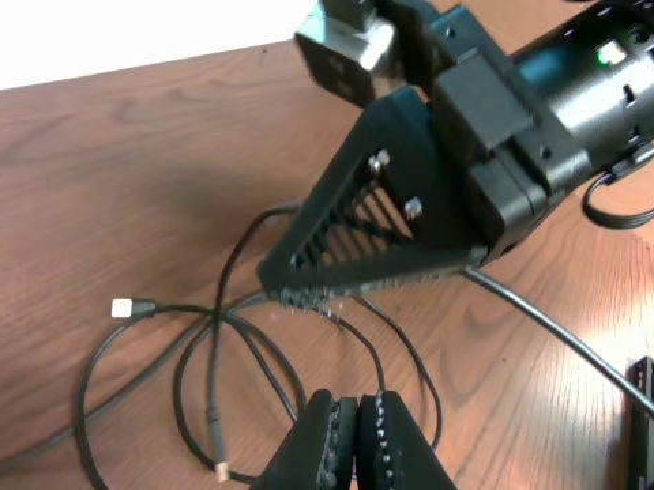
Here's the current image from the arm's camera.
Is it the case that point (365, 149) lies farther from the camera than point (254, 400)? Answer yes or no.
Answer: No.
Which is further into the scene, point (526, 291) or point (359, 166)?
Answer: Point (526, 291).
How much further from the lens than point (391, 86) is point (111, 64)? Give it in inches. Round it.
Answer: 16 inches.
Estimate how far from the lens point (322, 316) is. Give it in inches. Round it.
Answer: 16 inches.
